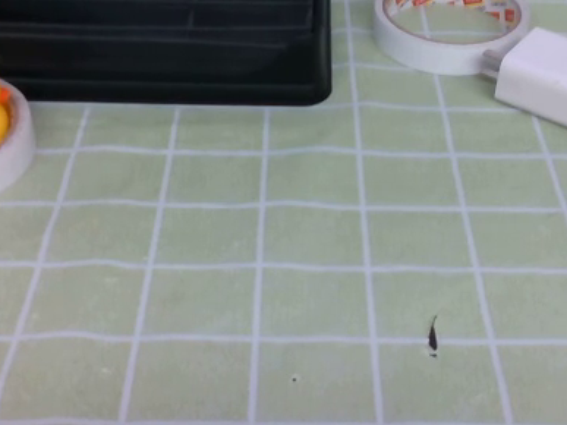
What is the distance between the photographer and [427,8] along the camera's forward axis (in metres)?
0.58

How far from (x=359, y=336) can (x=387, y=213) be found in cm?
7.9

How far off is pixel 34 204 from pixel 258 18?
174mm

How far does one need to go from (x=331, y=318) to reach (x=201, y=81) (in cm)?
17.1

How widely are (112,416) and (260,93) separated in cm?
21.1

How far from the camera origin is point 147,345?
37.1cm

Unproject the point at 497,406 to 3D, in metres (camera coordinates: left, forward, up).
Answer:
(-0.085, 0.354, -0.077)

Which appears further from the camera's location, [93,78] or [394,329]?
[93,78]

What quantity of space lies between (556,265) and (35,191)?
250 mm

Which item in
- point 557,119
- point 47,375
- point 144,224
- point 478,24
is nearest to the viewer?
point 47,375

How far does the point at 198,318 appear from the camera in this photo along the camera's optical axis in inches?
15.04

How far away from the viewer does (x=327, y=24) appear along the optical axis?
50.5 cm

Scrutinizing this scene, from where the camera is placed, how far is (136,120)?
0.48 metres

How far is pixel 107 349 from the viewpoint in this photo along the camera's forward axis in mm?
368

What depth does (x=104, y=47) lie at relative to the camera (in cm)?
48.0

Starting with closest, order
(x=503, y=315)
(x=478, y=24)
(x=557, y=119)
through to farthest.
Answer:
(x=503, y=315) < (x=557, y=119) < (x=478, y=24)

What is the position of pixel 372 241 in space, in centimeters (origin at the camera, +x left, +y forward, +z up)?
(-4.2, 41.9, -1.4)

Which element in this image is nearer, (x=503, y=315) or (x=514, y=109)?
(x=503, y=315)

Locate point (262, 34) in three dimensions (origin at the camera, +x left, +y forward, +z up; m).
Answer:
(0.011, 0.485, 0.098)

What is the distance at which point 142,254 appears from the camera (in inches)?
16.06

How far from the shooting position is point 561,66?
0.48m

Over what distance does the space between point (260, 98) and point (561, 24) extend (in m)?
0.22

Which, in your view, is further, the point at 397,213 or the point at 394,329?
the point at 397,213
